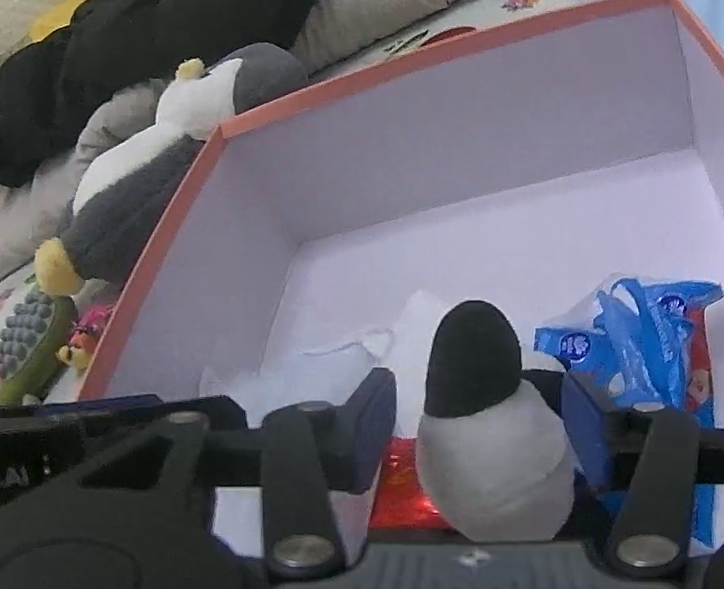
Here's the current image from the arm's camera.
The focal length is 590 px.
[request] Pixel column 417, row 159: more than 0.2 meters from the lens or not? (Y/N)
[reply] Y
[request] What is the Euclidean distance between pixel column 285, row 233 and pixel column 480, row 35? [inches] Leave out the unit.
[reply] 8.2
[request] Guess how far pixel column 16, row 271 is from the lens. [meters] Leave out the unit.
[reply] 0.717
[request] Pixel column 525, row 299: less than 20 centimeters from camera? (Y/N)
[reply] N
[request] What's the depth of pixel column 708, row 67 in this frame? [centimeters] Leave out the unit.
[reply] 22.9
